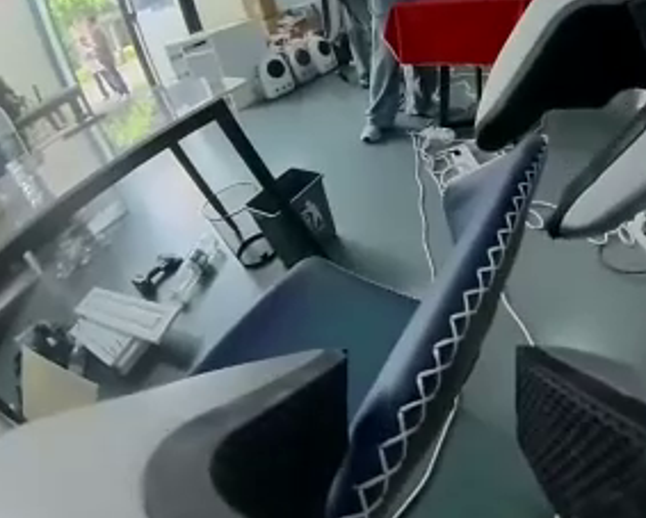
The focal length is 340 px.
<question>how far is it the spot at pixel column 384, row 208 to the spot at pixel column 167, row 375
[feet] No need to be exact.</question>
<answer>4 feet.</answer>
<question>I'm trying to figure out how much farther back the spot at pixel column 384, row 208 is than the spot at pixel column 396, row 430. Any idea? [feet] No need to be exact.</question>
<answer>5 feet.</answer>
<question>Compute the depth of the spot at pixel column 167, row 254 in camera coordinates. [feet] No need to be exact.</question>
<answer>6 feet.</answer>
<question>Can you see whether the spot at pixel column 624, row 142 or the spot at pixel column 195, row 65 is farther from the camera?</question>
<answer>The spot at pixel column 195, row 65.</answer>
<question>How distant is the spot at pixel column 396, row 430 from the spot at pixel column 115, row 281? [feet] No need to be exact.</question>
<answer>7 feet.</answer>
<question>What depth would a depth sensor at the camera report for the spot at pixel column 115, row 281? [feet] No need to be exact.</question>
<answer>6 feet.</answer>
